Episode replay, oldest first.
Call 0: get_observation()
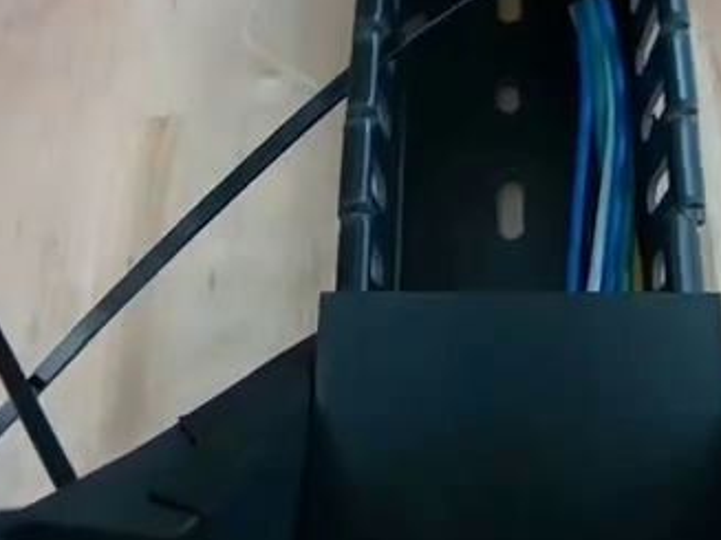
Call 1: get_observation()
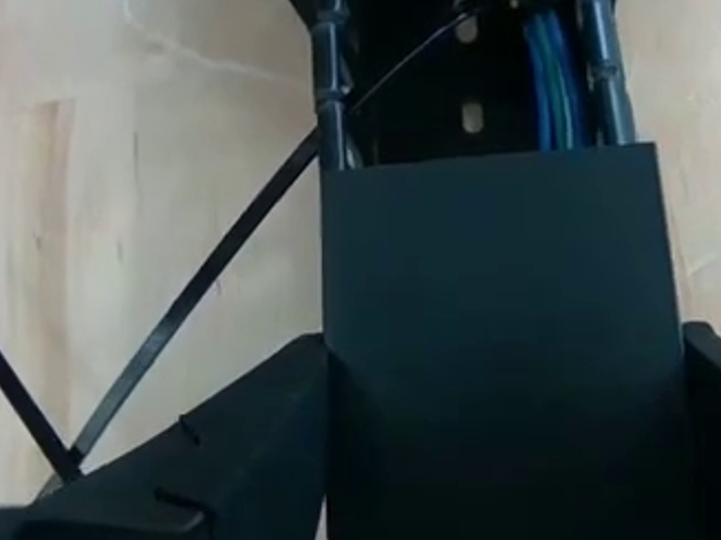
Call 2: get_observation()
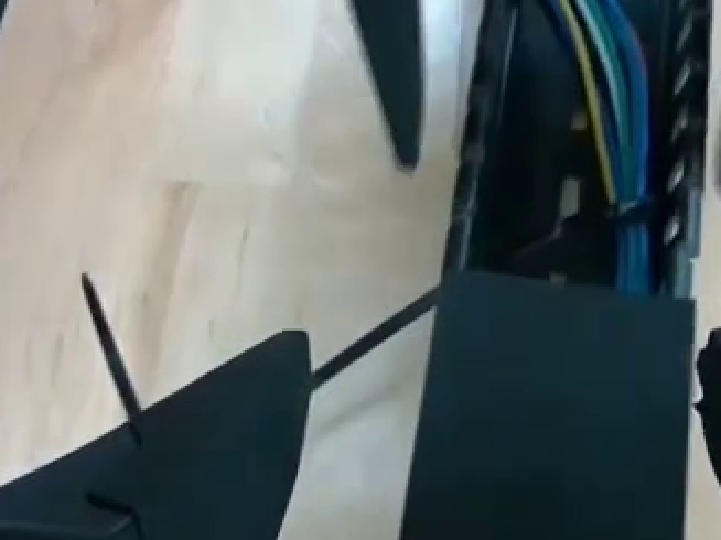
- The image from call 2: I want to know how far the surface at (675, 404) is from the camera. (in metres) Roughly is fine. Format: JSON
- {"estimate_m": 0.12}
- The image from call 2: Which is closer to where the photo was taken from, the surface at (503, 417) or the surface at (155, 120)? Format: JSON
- {"estimate": "surface at (503, 417)"}
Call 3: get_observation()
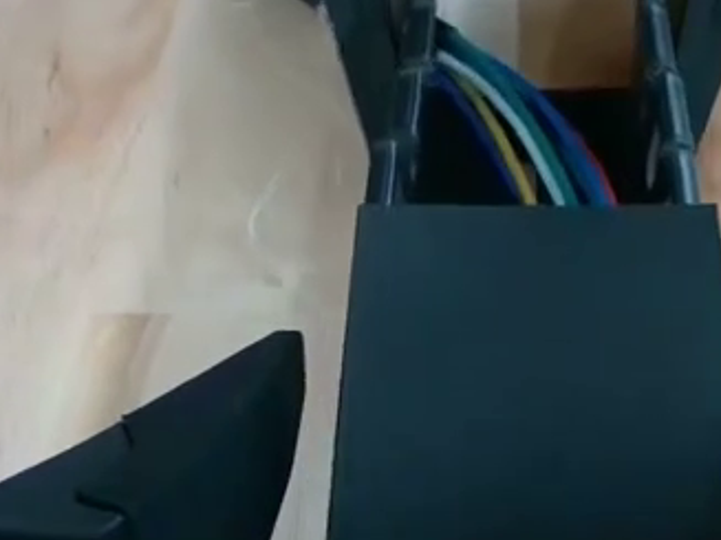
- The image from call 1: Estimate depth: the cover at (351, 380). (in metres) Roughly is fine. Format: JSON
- {"estimate_m": 0.09}
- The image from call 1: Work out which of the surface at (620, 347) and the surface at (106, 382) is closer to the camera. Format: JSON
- {"estimate": "surface at (620, 347)"}
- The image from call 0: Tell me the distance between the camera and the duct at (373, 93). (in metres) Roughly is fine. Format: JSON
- {"estimate_m": 0.10}
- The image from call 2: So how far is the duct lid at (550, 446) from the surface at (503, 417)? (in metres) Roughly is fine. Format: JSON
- {"estimate_m": 0.01}
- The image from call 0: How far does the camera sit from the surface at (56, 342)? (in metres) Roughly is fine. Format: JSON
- {"estimate_m": 0.16}
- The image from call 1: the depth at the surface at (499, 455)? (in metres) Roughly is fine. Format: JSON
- {"estimate_m": 0.09}
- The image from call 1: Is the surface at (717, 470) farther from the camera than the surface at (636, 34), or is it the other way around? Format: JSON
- {"estimate": "surface at (636, 34)"}
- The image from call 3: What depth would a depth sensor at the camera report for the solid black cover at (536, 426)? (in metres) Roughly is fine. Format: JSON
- {"estimate_m": 0.08}
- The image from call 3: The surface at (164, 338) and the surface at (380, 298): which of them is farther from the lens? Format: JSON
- {"estimate": "surface at (164, 338)"}
